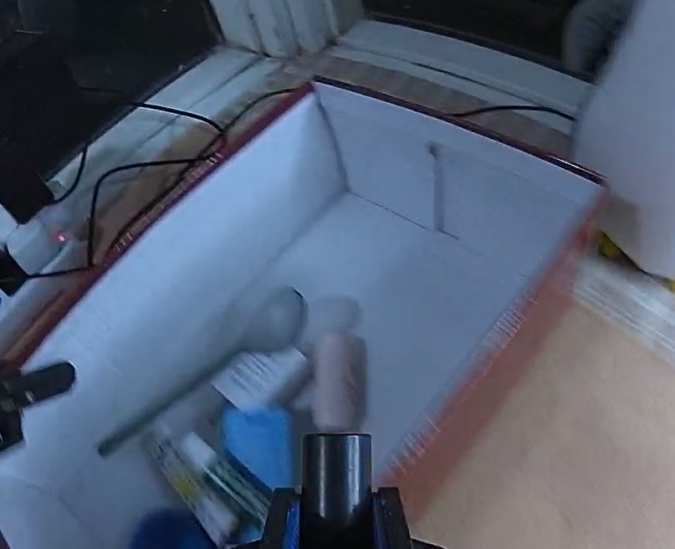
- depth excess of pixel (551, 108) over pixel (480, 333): 108mm
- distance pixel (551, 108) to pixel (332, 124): 200mm
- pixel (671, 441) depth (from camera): 230mm
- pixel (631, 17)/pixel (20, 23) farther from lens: pixel (20, 23)
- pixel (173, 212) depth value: 270mm
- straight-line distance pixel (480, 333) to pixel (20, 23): 446mm
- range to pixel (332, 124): 332mm
